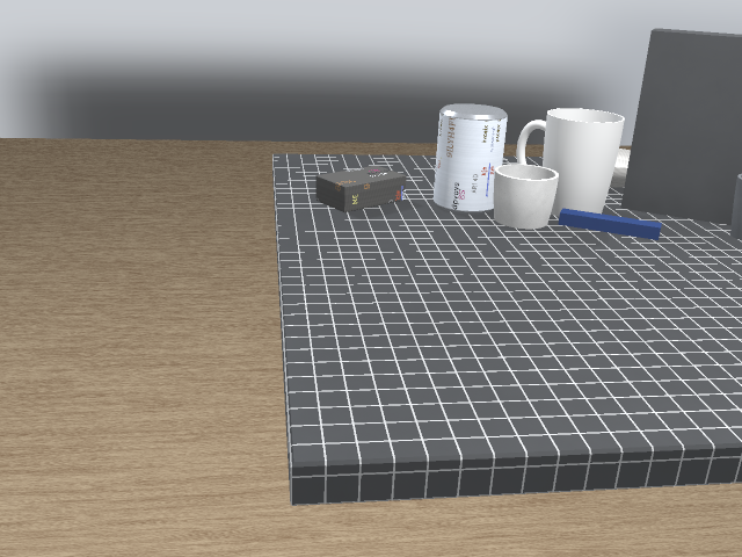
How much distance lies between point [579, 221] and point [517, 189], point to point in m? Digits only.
0.081
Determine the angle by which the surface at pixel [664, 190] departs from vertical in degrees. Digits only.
0
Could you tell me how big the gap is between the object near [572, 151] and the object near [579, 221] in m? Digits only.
0.008
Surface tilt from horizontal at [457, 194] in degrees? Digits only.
90
